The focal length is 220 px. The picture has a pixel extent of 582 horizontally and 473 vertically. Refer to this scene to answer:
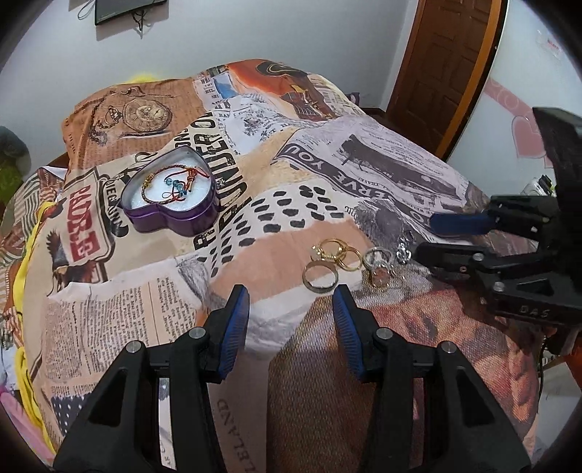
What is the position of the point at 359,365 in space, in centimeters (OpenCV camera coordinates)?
(2.4, 4.6, 6.6)

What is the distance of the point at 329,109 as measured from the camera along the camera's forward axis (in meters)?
0.468

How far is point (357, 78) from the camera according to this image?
1519 millimetres

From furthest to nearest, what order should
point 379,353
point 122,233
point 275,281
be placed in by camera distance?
1. point 122,233
2. point 275,281
3. point 379,353

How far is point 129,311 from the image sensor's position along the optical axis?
137 millimetres

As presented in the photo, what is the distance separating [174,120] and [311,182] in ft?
1.456

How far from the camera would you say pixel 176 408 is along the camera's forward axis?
0.041m

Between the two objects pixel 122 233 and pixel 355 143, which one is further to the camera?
pixel 355 143

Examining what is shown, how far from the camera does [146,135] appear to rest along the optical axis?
373 millimetres

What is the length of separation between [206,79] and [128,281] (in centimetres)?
69.3

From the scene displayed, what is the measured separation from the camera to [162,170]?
21.0 cm

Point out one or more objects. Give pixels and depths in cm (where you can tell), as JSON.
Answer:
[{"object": "newspaper-collage blanket", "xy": [382, 175], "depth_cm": 23.3}, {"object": "brown wooden door", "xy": [447, 68]}, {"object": "white wall", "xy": [291, 32]}]

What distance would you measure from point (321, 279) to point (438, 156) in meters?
1.281

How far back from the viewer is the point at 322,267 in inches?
5.52

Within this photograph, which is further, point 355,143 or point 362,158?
point 355,143

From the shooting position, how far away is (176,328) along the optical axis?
0.451ft

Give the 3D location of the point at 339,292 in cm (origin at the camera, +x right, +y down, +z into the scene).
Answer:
(2.4, 3.0, 10.9)
